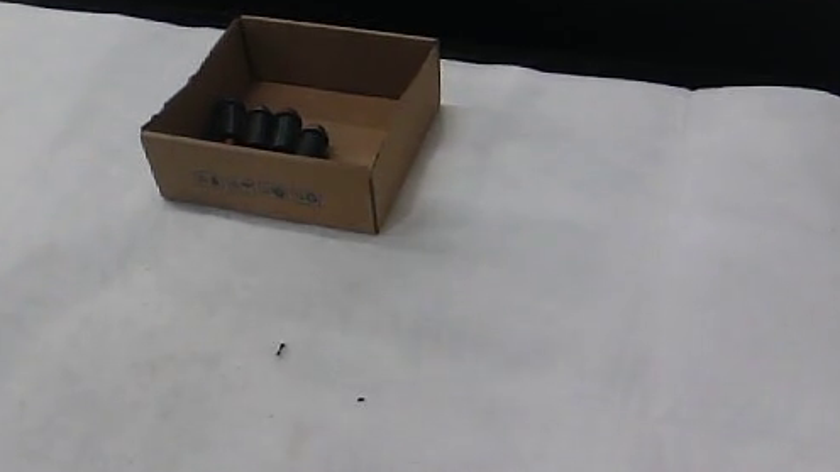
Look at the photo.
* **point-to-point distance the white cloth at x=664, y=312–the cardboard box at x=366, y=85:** 0.276 metres
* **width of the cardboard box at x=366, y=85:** 0.162 metres
